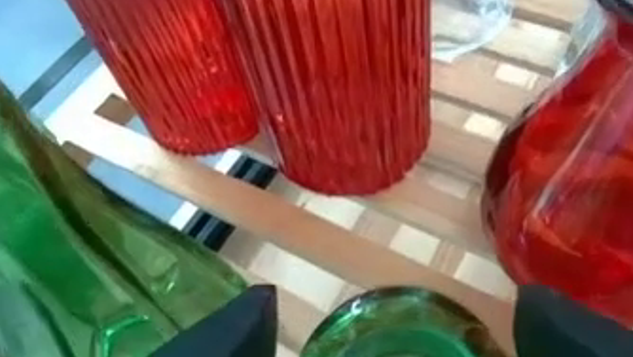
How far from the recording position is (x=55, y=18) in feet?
6.80

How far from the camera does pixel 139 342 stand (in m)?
0.13

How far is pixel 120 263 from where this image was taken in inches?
4.91

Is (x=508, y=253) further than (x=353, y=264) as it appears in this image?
No

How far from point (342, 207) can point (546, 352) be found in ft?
0.38

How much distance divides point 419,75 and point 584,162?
0.188 feet

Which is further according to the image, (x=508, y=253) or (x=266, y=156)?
(x=266, y=156)

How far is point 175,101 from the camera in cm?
20.3

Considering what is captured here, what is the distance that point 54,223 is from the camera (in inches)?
4.36

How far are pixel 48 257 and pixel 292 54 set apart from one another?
0.244 ft

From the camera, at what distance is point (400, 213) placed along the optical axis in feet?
0.64

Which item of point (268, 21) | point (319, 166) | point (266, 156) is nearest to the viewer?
point (268, 21)

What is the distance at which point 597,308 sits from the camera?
5.91 inches

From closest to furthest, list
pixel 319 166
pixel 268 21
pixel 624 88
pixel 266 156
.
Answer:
1. pixel 624 88
2. pixel 268 21
3. pixel 319 166
4. pixel 266 156

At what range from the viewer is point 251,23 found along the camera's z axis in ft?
0.50

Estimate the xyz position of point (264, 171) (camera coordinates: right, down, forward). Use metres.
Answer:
(-0.018, -0.002, 0.219)

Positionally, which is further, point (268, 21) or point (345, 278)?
point (345, 278)

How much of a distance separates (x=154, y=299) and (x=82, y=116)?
0.14 metres

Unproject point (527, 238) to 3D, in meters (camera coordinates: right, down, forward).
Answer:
(0.055, 0.015, 0.155)

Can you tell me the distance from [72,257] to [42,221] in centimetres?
1.0

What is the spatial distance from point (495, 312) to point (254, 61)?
0.314ft

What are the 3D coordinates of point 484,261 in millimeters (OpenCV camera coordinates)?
(51, 25, 181)

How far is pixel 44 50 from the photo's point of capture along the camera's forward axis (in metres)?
1.99
